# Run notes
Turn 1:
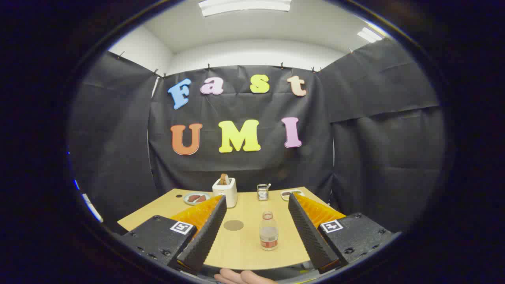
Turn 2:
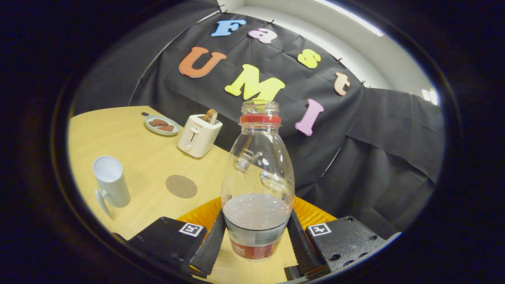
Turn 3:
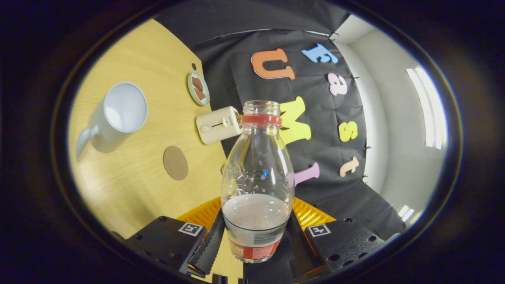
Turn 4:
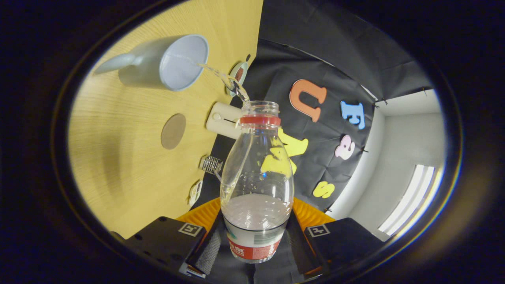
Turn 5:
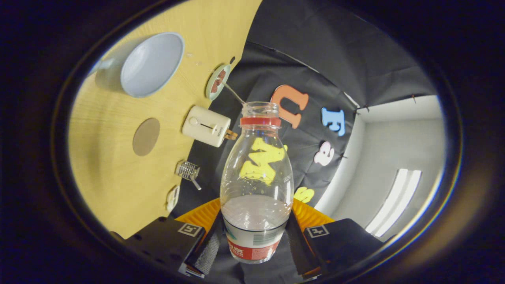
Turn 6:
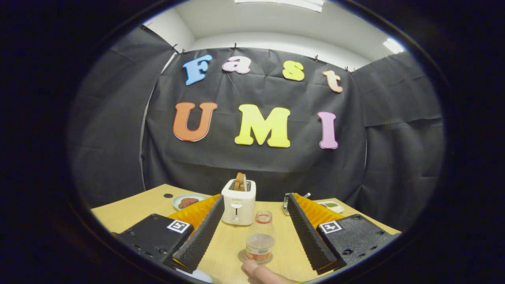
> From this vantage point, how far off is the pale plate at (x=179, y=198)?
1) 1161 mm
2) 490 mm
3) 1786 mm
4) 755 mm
2) 490 mm
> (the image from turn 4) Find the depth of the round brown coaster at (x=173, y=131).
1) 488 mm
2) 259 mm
2) 259 mm
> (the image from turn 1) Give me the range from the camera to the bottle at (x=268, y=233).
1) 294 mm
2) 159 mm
1) 294 mm
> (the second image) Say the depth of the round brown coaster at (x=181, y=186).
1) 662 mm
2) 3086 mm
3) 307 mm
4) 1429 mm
3) 307 mm
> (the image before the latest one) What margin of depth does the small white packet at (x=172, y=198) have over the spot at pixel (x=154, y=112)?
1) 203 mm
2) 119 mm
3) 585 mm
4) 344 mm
4) 344 mm
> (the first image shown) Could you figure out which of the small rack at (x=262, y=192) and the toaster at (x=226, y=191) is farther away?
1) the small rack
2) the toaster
1) the small rack
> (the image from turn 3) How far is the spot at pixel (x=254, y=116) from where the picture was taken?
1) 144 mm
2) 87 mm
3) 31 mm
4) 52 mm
2) 87 mm
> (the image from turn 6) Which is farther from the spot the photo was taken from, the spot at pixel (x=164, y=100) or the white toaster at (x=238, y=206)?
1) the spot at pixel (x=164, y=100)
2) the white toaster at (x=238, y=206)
1) the spot at pixel (x=164, y=100)
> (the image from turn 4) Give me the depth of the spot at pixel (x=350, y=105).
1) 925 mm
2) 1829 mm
1) 925 mm
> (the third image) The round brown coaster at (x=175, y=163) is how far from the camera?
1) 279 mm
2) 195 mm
1) 279 mm
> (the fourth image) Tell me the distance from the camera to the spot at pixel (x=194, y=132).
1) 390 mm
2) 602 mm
1) 390 mm
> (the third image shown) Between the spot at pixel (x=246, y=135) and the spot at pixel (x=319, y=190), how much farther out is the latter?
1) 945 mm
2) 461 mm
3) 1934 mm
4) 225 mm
1) 945 mm
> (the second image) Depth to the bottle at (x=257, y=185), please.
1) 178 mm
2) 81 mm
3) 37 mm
2) 81 mm
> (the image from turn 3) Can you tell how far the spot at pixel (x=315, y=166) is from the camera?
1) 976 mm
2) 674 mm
1) 976 mm
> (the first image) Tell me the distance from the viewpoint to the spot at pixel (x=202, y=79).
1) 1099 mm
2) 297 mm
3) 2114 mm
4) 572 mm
1) 1099 mm
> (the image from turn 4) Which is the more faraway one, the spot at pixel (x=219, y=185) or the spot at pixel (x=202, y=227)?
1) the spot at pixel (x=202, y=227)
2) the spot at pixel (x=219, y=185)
2) the spot at pixel (x=219, y=185)
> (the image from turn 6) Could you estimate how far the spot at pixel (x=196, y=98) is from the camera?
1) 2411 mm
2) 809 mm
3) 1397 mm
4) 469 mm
2) 809 mm
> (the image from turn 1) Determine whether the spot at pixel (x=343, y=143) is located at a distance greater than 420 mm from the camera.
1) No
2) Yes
2) Yes
